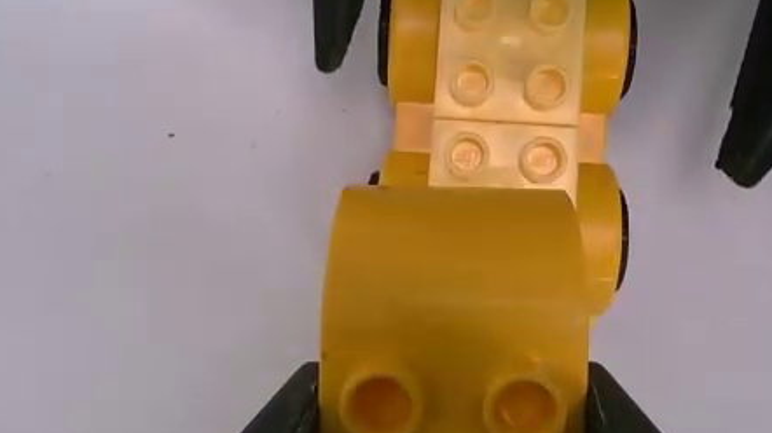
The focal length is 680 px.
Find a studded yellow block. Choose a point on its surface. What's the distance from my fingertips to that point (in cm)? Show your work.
Where the fingertips would meet: pixel (444, 402), depth: about 9.5 cm
Studded yellow block: pixel (454, 318), depth: about 8.2 cm
Ahead = object depth - fingertip depth = 8.2 - 9.5 = -1.3 cm
Right of the fingertips: about 0.1 cm
Down from the fingertips: about -1.5 cm
Total distance = sqrt(ahead^2 + right^2 + down^2) = sqrt((-1.3)^2 + 0.1^2 + (-1.5)^2) = 2.0 cm
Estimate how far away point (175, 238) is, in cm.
18.4
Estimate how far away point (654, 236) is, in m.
0.184
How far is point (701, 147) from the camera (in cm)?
18.6
